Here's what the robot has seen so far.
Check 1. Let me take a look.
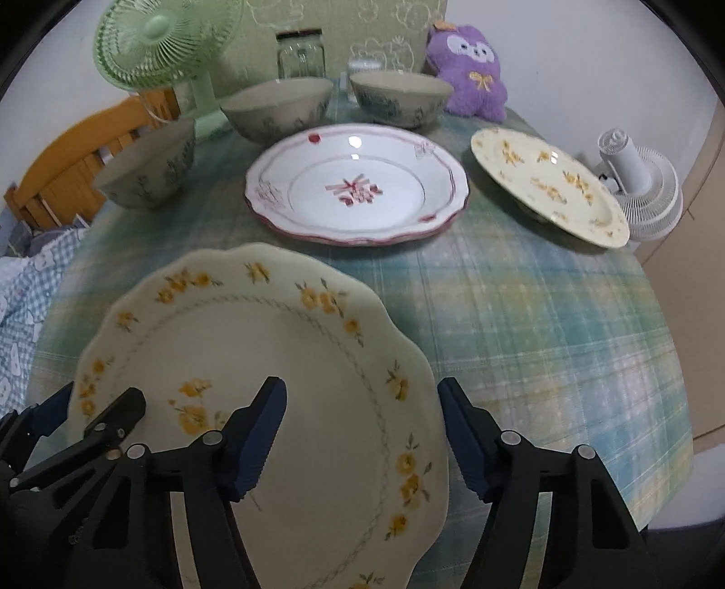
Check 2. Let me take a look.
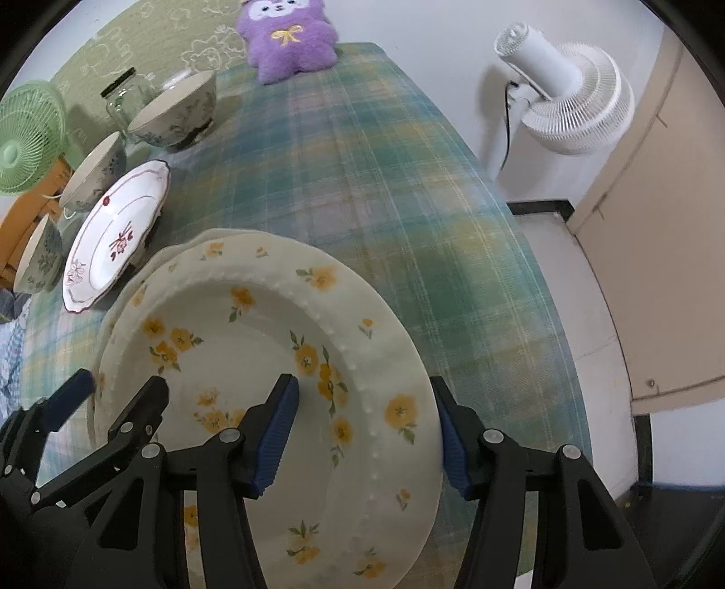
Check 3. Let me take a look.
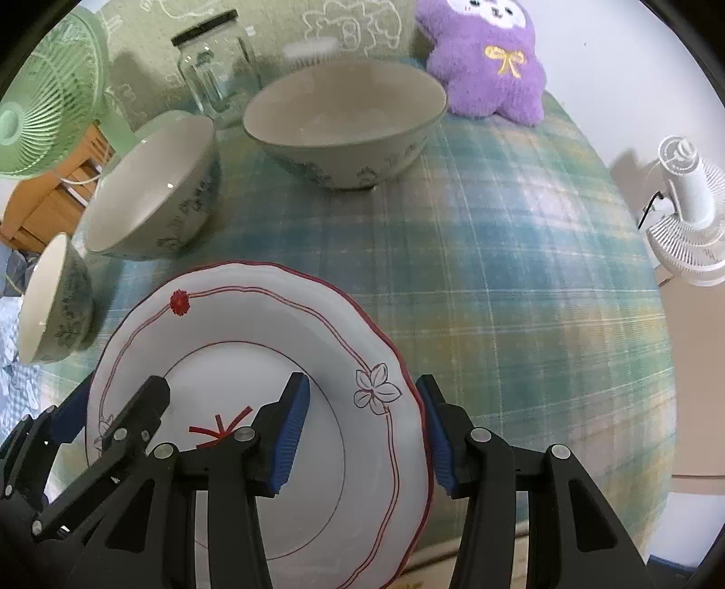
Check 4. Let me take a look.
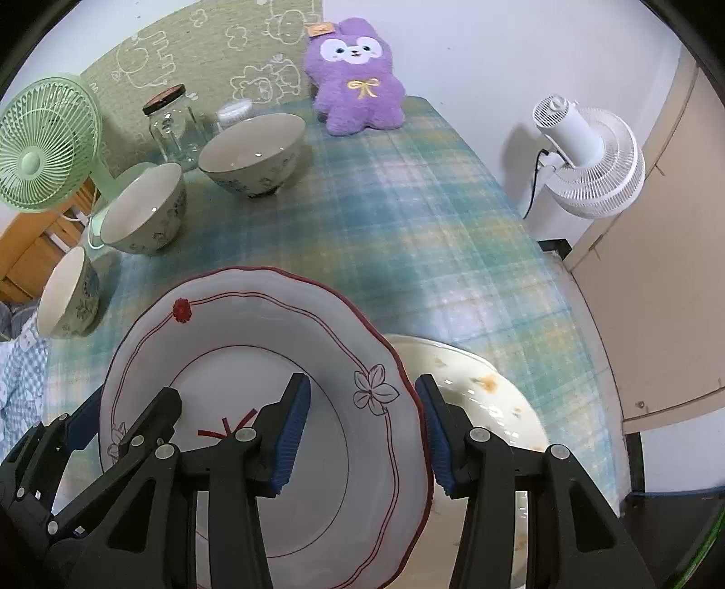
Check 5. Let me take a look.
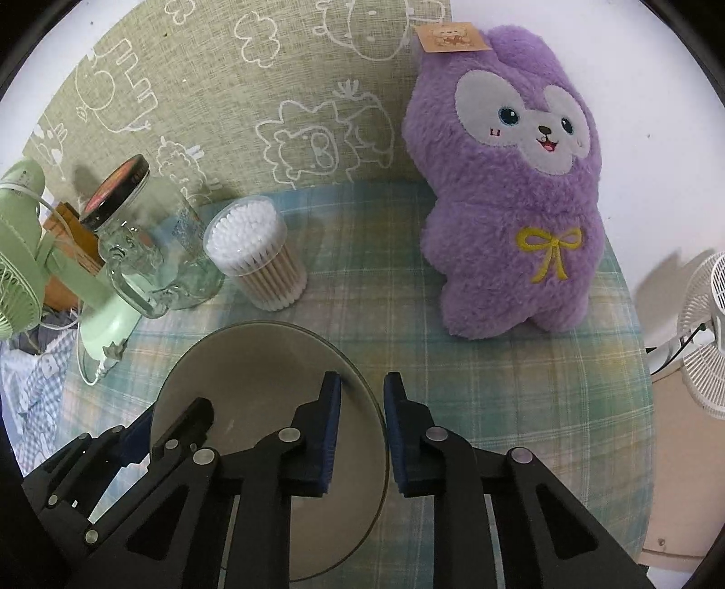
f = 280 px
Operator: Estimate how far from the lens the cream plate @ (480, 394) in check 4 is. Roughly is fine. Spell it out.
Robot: One hundred fifty-one millimetres.
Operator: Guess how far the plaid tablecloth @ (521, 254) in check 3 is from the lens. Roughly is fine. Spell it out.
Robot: One hundred sixty-six millimetres.
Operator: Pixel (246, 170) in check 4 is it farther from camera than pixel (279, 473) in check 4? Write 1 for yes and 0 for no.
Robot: 1
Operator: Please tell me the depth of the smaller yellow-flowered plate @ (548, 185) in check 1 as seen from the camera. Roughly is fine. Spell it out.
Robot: Two hundred fifty-three millimetres.
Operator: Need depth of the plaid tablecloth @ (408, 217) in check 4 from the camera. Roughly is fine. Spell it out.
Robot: Two hundred seventy-seven millimetres.
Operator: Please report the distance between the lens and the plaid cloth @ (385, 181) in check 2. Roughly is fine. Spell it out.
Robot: One hundred ninety-three millimetres.
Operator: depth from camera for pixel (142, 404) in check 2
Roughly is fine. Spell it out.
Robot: One hundred two millimetres.
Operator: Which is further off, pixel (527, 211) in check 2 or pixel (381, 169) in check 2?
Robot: Pixel (527, 211) in check 2.
